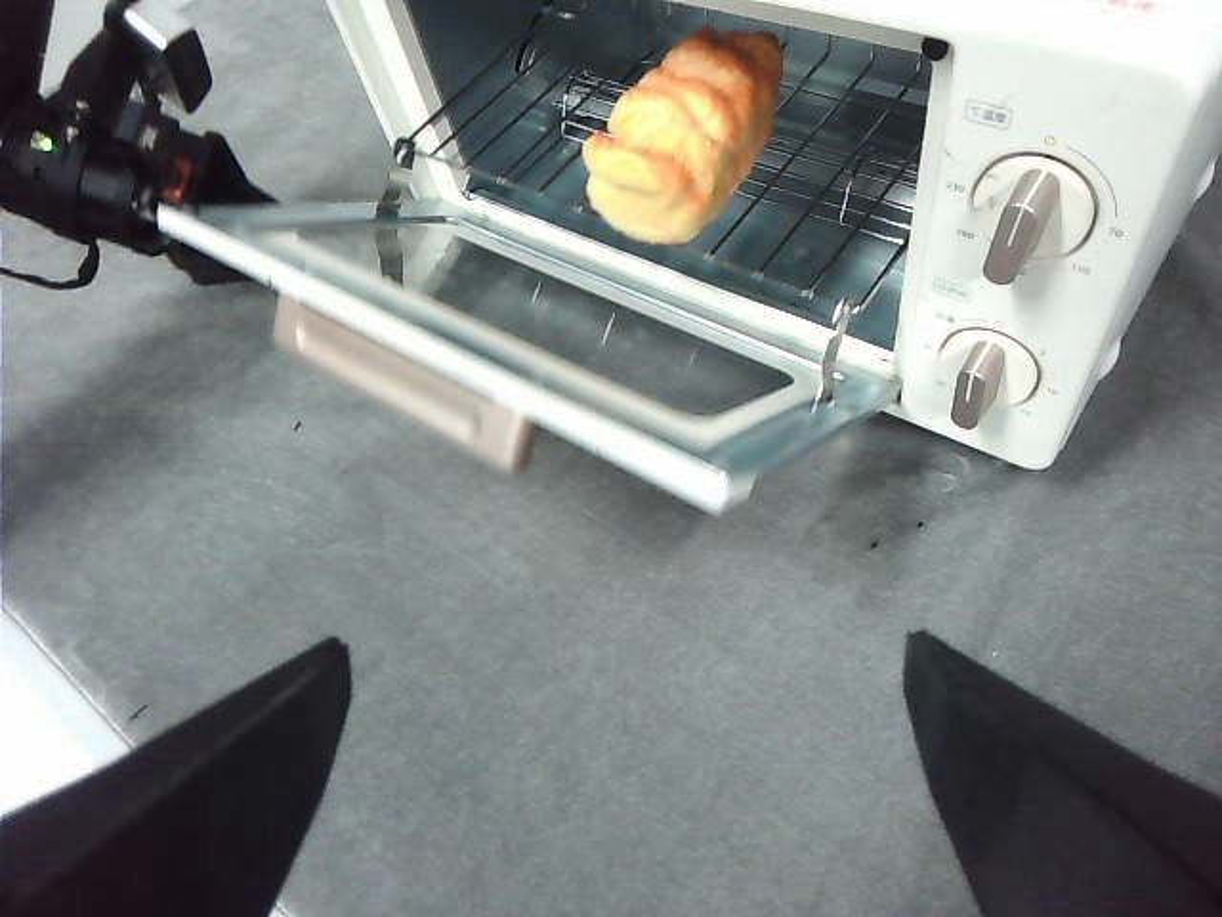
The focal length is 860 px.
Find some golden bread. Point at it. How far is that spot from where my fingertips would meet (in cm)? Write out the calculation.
Where the fingertips would meet: at (633, 662), depth ≈ 12.3 cm
Golden bread: at (684, 130), depth ≈ 35.8 cm
Ahead = object depth − fingertip depth = 35.8 − 12.3 = 23.5 cm
Right of the fingertips ≈ 2.3 cm
Down from the fingertips ≈ -16.5 cm
Distance = √(ahead² + right² + down²) = √(23.5² + 2.3² + (-16.5)²) = 28.8 cm
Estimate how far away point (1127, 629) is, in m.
0.338
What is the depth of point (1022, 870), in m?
0.093
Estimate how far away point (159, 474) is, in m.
0.461
